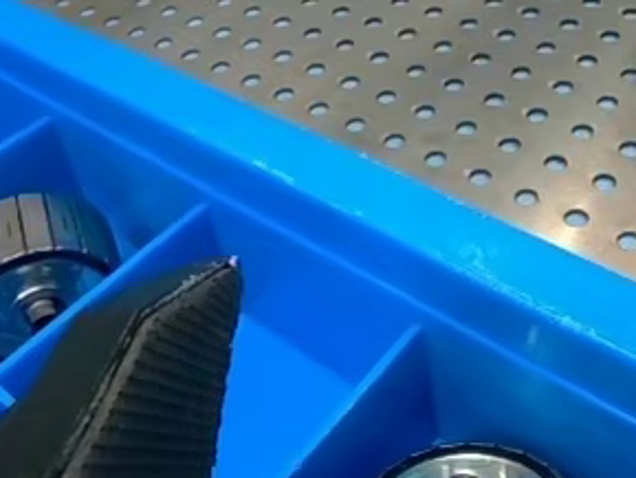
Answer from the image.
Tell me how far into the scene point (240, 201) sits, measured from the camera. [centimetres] 17.1 cm
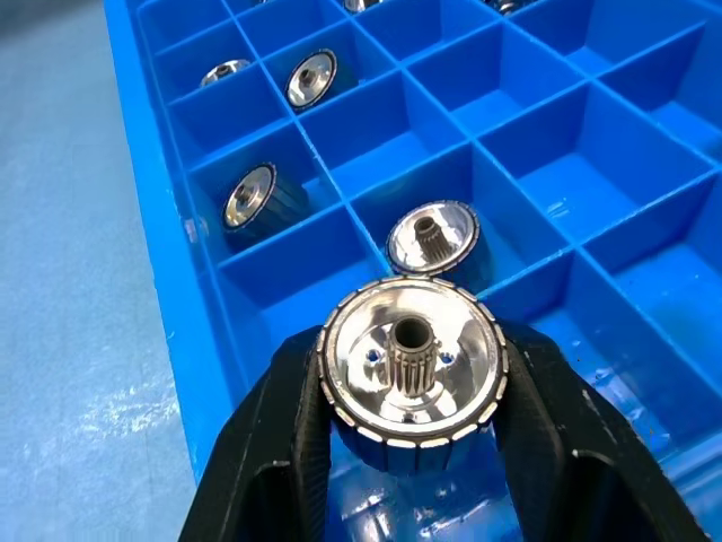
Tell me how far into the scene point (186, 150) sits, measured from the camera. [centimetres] 20.5 cm
